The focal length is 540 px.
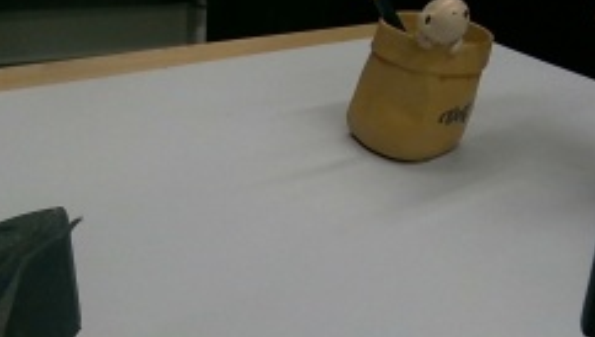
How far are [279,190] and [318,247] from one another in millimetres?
52

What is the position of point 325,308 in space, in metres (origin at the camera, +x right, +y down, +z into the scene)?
(0.012, 0.060, 0.226)

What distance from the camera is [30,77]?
0.439 metres

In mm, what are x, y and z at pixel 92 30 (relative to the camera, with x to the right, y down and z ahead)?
(-632, -422, 1643)

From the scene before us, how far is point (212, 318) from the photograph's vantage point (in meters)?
0.213

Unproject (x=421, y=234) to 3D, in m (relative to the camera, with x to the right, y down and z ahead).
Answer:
(0.066, 0.035, 0.285)

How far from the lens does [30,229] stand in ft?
0.254

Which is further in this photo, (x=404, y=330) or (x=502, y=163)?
(x=502, y=163)

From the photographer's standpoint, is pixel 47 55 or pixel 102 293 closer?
pixel 102 293

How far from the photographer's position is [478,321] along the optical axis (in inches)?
9.16

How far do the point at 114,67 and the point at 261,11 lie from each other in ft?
4.851

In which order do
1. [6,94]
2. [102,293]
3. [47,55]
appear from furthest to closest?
1. [47,55]
2. [6,94]
3. [102,293]

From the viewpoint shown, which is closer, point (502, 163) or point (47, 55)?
point (502, 163)

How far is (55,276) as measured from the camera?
0.259 feet

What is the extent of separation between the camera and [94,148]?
0.318 metres

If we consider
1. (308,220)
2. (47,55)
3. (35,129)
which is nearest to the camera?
(308,220)

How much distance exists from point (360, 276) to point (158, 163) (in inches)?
5.49

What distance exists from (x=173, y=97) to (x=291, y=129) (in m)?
0.094

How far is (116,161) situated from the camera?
1.012ft

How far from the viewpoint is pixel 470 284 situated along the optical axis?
10.00 inches

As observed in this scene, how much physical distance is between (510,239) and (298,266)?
0.122 meters

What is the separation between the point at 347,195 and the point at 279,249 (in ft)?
0.224

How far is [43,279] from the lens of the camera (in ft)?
0.247
